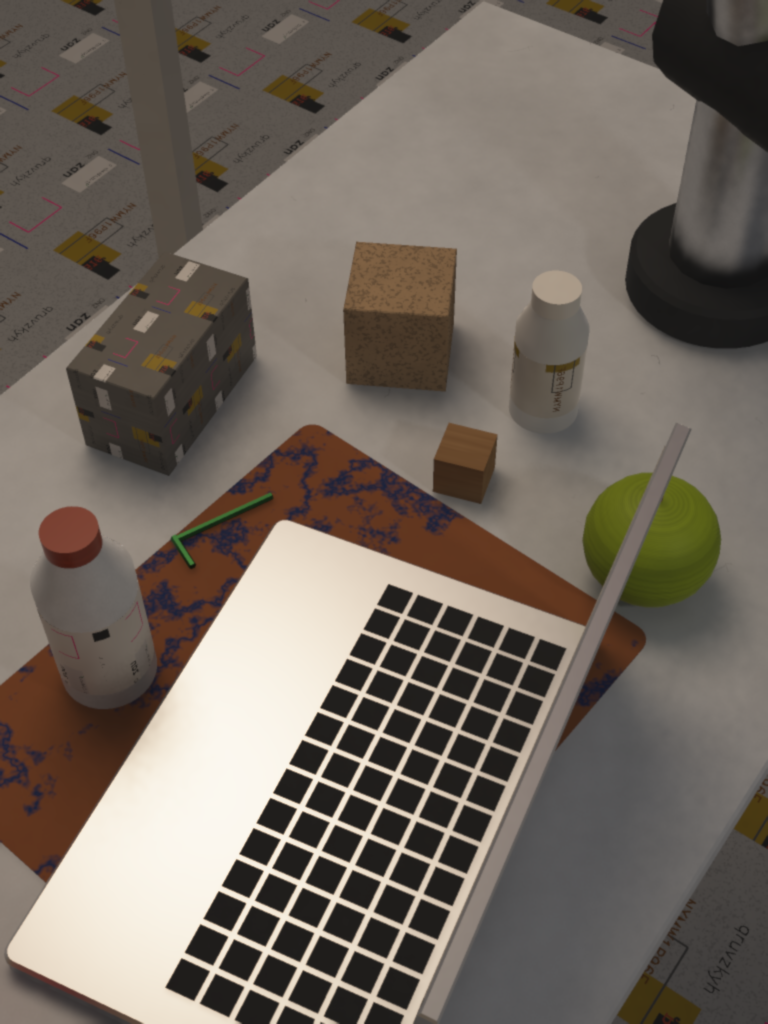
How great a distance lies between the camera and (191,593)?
0.85 m

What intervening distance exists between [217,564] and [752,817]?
113.7 cm

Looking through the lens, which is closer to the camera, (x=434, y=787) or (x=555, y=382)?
(x=434, y=787)

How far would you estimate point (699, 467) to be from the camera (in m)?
0.91

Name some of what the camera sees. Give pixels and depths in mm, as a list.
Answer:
- hex key [211,524]: 875 mm
- box [164,362]: 868 mm

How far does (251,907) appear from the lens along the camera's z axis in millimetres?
710

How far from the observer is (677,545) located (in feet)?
2.58

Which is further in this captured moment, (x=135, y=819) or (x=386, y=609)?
(x=386, y=609)

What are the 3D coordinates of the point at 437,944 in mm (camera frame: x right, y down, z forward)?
(26, 213, 698)

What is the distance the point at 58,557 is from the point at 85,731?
0.421ft

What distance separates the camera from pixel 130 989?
686 mm

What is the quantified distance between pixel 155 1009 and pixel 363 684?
0.675 feet

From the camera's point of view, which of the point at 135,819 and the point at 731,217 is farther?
the point at 731,217

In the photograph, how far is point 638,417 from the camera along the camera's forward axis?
934mm

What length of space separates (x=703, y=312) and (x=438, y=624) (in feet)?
0.99

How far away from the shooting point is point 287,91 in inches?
108.27

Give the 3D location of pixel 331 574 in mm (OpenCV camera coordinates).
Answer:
(-31, 37, 840)

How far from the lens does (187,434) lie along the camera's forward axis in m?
0.91
